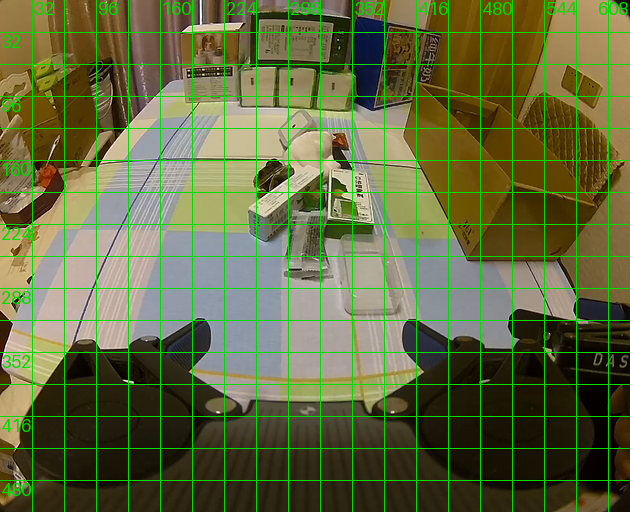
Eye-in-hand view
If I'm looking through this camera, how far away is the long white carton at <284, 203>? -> 338 mm
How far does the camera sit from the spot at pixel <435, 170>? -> 440 mm
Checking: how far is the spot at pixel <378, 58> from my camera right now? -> 547 mm
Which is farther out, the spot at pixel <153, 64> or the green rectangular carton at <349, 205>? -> the spot at pixel <153, 64>
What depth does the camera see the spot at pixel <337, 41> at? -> 497 mm
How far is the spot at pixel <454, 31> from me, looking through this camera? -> 631 mm
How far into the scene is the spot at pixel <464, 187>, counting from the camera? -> 357 mm
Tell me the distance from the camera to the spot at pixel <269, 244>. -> 346 mm
